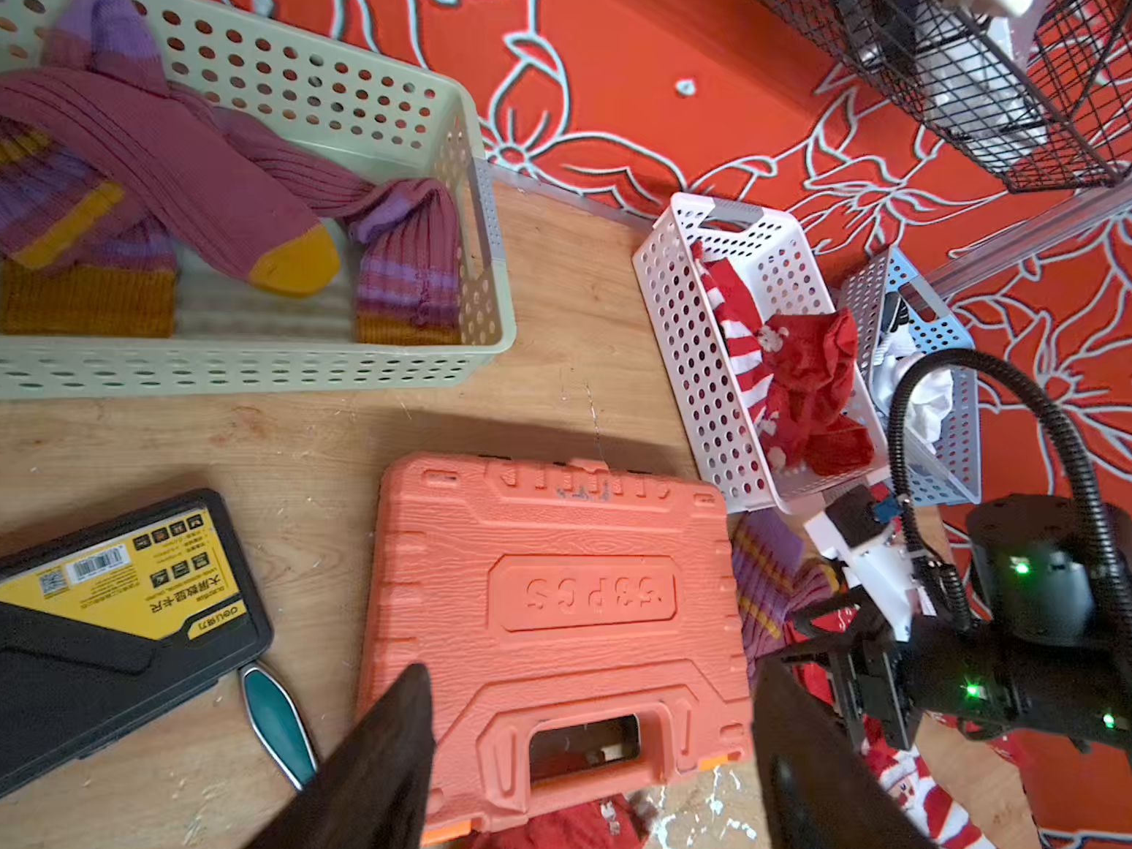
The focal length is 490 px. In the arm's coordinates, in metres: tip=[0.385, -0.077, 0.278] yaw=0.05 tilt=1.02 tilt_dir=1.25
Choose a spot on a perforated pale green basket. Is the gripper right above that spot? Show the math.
Perforated pale green basket: pixel (384, 117)
Where the gripper would land: (372, 665)
Error right in the image ≈ -0.063 m, ignoring height (the point only appears right of the landing spot because of the viewpoint)
Error up in the image ≈ 0.355 m
Image right, in the arm's axes = (cos(yaw), sin(yaw)) = (cos(0.05), sin(0.05)) = (0.999, 0.050)
Image up, in the arm's axes = (-sin(yaw), cos(yaw)) = (-0.050, 0.999)
Move = error right · image right + error up · image up = -0.063 · (0.999, 0.050) + 0.355 · (-0.050, 0.999) = (-0.081, 0.351) m
Target = tip + move = (0.385, -0.077) + (-0.081, 0.351) = (0.304, 0.274) m
Distance to move = √((-0.081)² + 0.351²) = 0.360 m
Lined up (within 0.02 m)? 0.360 ≥ 0.02, so no
